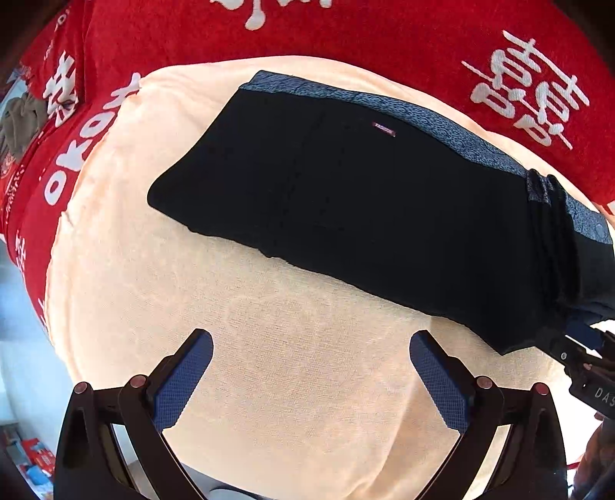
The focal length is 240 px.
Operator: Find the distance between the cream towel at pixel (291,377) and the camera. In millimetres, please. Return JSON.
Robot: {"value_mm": 163}
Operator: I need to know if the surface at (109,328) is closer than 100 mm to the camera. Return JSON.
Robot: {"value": false}
